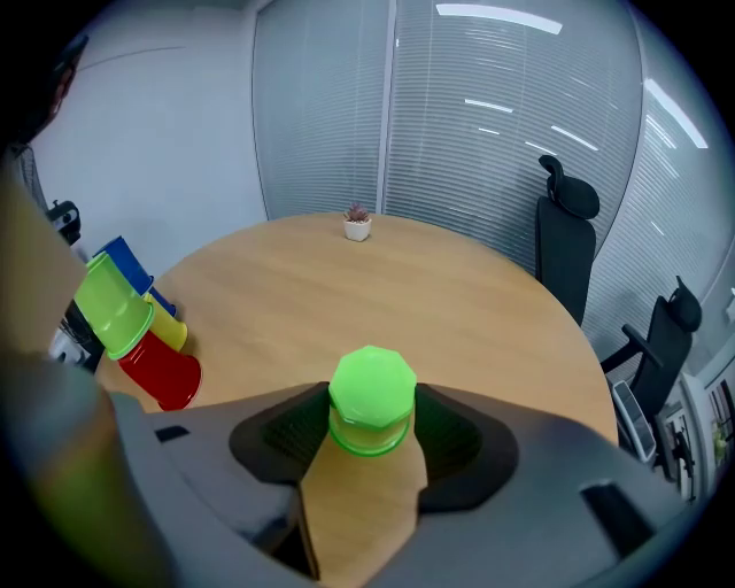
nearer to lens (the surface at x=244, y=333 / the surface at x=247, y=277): the surface at x=244, y=333
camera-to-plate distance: not in this picture
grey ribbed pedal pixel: not visible
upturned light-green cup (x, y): x=372, y=397
